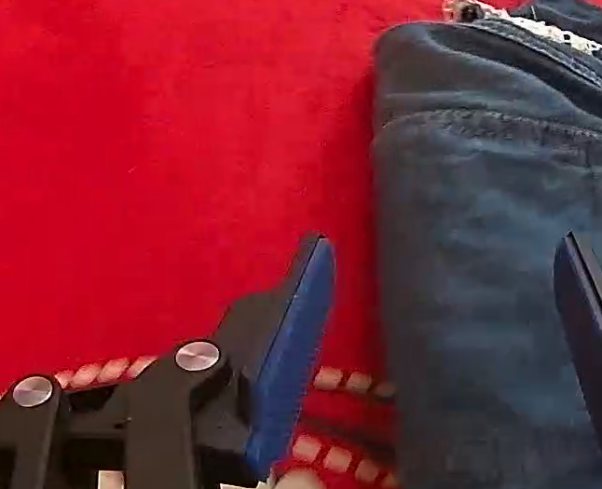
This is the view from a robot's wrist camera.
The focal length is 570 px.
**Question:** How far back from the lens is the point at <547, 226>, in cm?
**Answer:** about 14.5 cm

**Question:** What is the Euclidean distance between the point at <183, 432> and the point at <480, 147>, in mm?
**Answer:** about 114 mm

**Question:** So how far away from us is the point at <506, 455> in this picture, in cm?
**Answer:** about 13.0 cm

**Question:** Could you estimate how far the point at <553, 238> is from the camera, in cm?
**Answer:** about 14.5 cm

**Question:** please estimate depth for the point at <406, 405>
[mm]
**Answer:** about 146 mm

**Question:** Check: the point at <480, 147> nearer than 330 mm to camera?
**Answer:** yes

